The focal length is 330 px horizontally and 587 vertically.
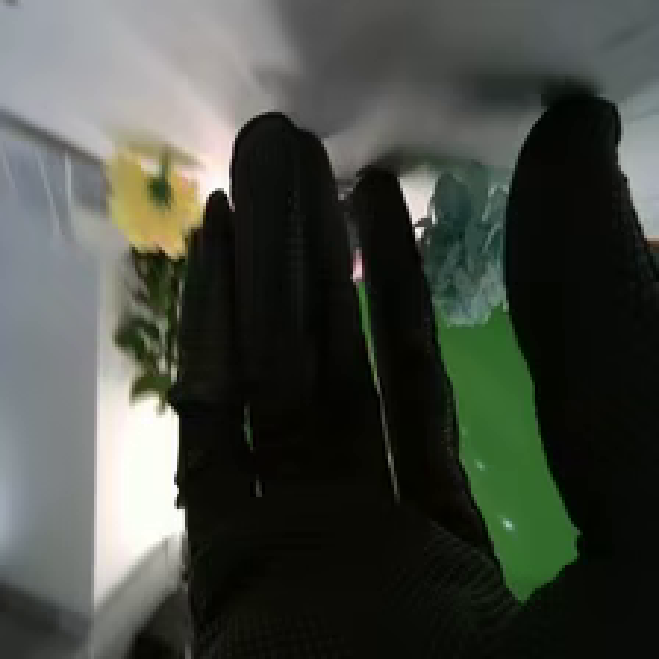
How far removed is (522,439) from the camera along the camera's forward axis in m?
1.23

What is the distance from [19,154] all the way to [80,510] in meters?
1.50

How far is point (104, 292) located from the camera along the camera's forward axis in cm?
239.1

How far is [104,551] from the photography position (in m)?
2.57

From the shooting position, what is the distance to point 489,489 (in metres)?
1.28

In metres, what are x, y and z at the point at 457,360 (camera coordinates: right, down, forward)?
(0.477, 0.071, 1.268)

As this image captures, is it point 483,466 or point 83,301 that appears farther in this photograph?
point 83,301

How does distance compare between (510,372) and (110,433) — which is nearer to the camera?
(510,372)

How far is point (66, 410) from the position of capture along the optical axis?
2438 millimetres

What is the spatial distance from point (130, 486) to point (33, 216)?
1351 millimetres

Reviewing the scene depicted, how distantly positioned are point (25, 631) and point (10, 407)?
96.6 cm

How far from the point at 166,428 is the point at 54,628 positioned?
112.5 cm

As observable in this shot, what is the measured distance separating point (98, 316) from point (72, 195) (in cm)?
48.7

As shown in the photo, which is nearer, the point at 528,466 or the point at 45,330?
the point at 528,466

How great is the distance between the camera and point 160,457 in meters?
3.10

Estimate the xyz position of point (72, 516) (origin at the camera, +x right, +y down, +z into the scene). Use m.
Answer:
(-1.966, 0.804, 2.485)

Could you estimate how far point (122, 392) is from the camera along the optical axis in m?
2.60

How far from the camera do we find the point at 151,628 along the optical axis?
119.20 inches

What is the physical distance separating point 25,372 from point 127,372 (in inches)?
26.50

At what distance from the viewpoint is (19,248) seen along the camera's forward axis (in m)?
2.39

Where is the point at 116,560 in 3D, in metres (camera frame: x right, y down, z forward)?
(-1.768, 1.073, 2.692)
